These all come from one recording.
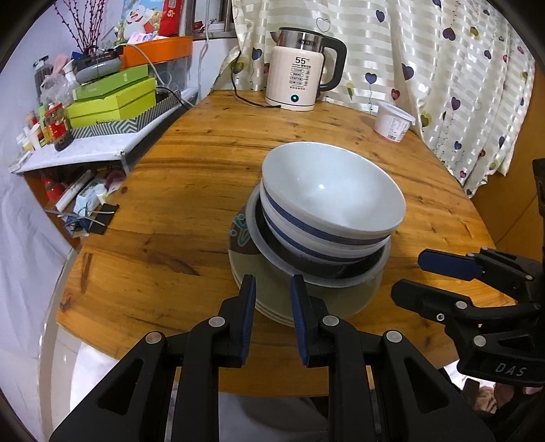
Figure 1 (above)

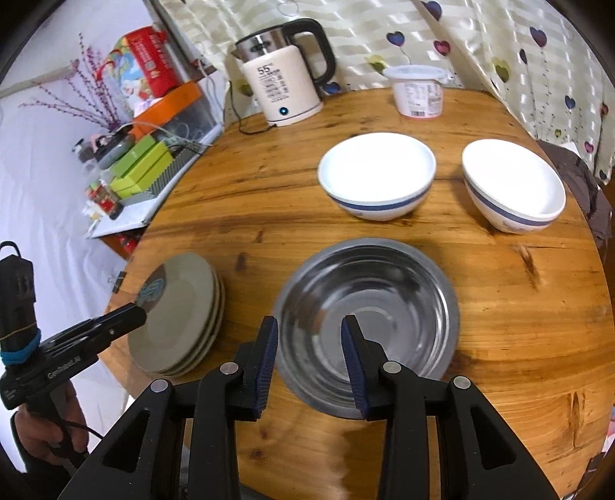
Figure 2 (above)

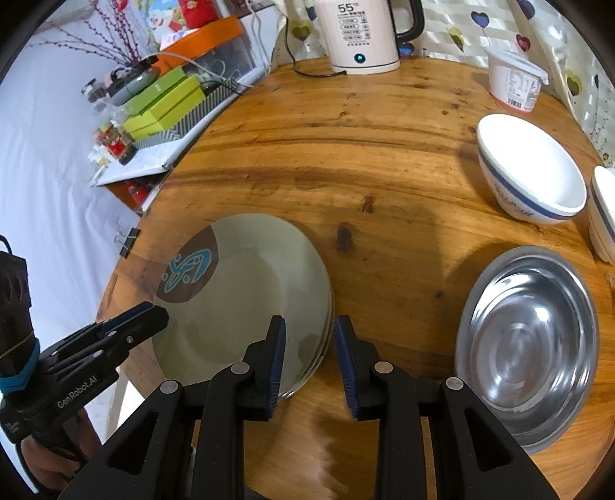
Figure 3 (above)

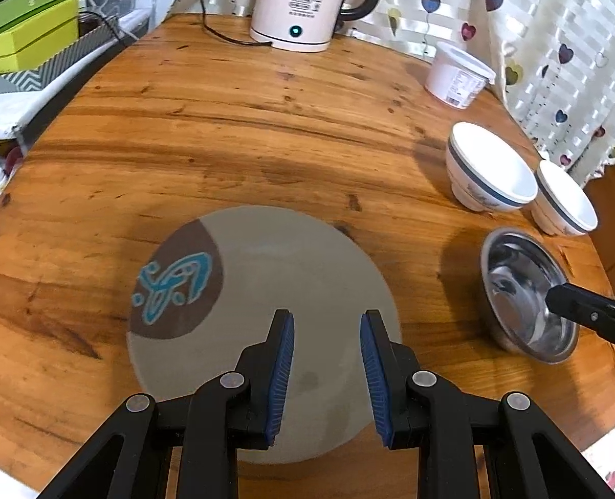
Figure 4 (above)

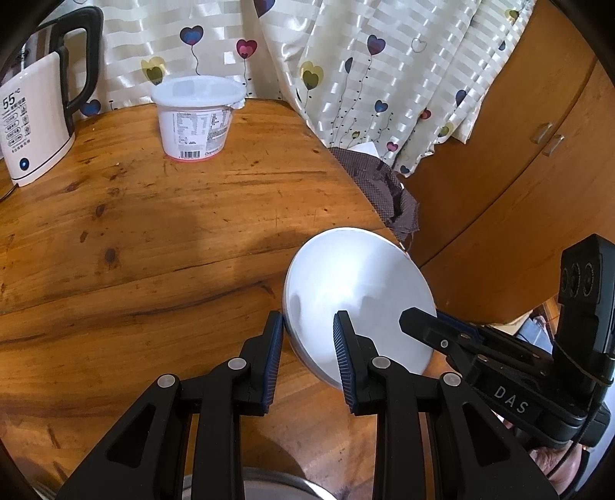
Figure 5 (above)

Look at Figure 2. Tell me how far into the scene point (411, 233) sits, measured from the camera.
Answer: Roughly 21.3 cm.
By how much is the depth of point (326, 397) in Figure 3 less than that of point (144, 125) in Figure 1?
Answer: 24.6 cm.
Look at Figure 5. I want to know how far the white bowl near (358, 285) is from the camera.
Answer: Roughly 18.0 cm.
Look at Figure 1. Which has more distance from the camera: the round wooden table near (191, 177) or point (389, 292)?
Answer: The round wooden table near (191, 177).
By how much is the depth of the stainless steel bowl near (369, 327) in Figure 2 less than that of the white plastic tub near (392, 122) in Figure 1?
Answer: 25.5 cm.
